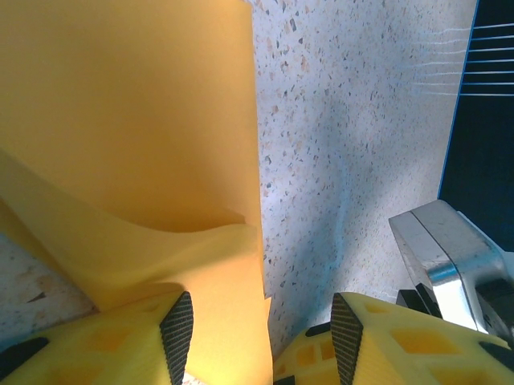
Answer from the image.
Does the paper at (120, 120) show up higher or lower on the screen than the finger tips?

higher

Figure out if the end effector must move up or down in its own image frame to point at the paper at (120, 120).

up

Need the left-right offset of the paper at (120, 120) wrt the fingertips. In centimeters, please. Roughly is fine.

left 3

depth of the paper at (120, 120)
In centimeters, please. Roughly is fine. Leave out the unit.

7

